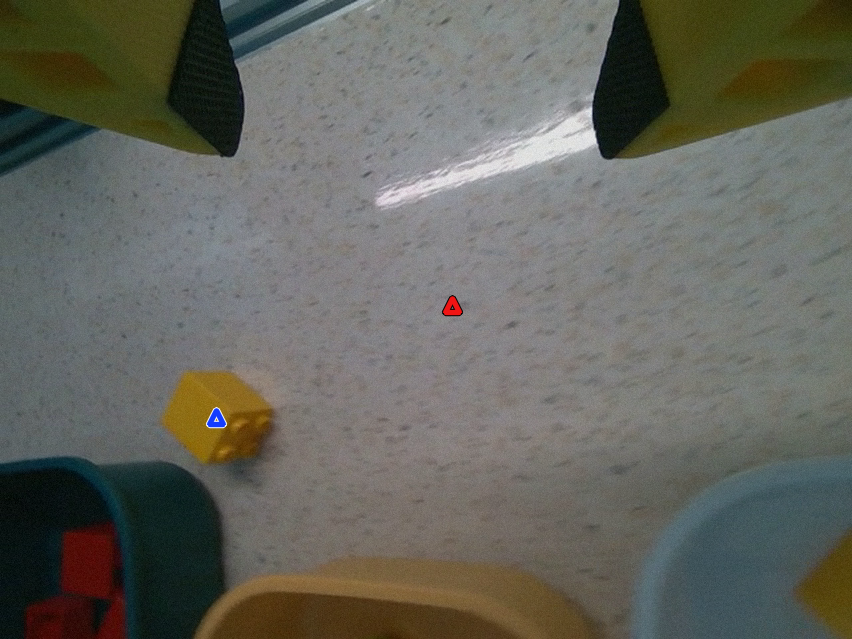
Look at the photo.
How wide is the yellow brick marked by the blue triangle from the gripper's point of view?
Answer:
55 mm
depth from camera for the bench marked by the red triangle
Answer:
244 mm
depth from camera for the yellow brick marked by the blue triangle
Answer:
253 mm
